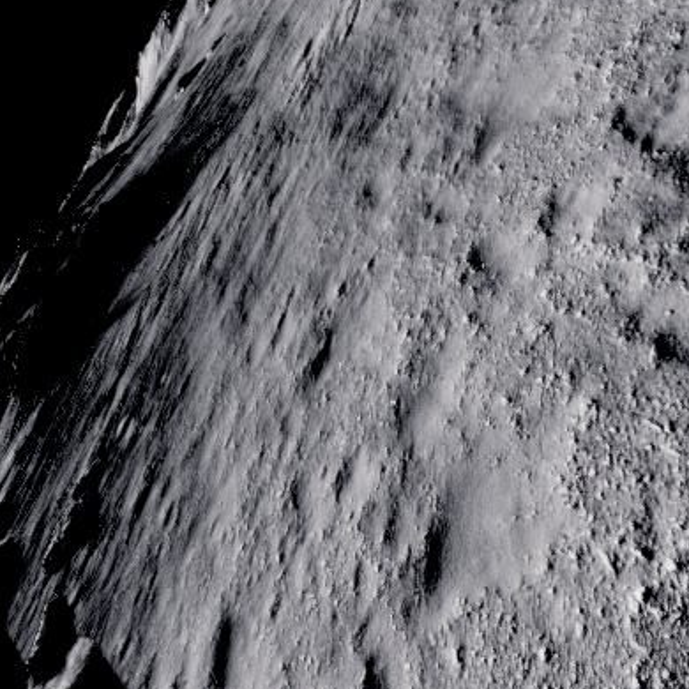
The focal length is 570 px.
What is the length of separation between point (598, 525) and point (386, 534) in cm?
241

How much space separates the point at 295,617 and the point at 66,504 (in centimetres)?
1174

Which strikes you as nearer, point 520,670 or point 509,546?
point 520,670

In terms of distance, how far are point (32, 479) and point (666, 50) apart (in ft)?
72.1

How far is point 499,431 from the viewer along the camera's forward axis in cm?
605

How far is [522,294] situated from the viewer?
6.60 metres

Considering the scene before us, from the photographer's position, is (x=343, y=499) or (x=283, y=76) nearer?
(x=343, y=499)

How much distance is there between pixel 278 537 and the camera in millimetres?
8226

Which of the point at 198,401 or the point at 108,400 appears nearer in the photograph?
the point at 198,401

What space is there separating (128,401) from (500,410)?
42.9 feet

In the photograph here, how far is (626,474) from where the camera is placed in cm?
493

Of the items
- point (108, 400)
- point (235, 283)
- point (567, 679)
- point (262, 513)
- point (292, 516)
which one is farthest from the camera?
point (108, 400)

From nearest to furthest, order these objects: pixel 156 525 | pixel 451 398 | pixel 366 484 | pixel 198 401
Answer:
1. pixel 451 398
2. pixel 366 484
3. pixel 156 525
4. pixel 198 401

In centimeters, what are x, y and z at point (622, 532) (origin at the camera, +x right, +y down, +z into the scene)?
(204, 138, 477)

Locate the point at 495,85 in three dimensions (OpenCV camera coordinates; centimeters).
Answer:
(230, -408, 889)

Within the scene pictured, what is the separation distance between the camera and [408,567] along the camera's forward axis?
620 centimetres

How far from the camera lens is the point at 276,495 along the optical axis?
871 centimetres

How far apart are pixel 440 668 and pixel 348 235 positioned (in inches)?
281

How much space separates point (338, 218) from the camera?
11.3 metres

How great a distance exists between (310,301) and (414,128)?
3.76 m

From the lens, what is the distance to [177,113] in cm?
4574

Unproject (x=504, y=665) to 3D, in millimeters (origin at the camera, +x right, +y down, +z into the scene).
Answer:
(1220, 2534, 5036)

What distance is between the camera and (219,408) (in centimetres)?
1168
